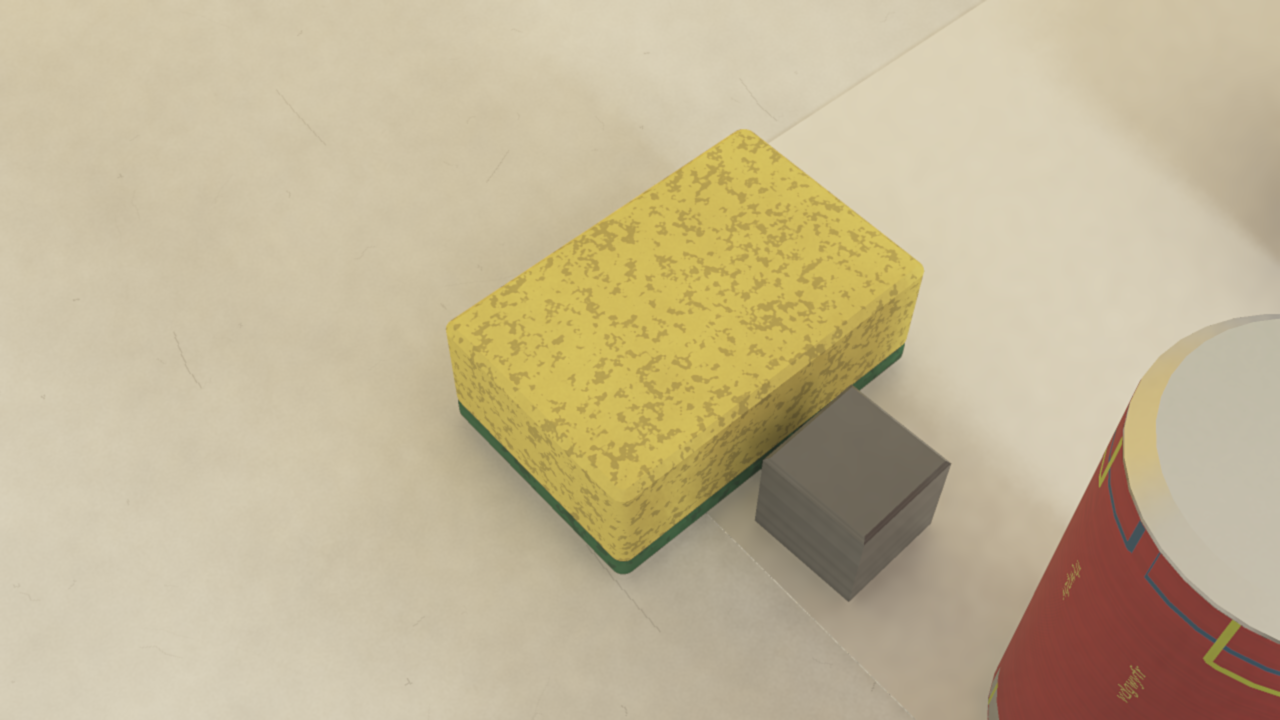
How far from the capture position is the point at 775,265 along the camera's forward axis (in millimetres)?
367

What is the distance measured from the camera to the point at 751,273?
0.366 meters

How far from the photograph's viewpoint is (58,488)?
374mm

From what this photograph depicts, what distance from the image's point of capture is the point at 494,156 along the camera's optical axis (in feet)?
1.447

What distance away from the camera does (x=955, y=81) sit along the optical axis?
0.460 m

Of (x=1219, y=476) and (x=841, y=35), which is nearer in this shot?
(x=1219, y=476)

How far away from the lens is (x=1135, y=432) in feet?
0.798

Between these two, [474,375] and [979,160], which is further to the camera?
[979,160]

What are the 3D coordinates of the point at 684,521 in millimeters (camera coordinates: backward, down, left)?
(-363, 40, -11)

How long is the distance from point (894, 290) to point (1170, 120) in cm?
14.3

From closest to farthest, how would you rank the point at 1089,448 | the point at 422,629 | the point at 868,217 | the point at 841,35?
1. the point at 422,629
2. the point at 1089,448
3. the point at 868,217
4. the point at 841,35

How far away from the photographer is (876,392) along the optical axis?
1.286ft

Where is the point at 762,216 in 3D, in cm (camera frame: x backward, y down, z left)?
(-37.7, -3.7, -3.1)

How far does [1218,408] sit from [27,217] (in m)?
0.331

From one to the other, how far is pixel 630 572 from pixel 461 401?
0.206ft

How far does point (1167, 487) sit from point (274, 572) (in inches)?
8.53

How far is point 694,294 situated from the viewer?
1.188ft
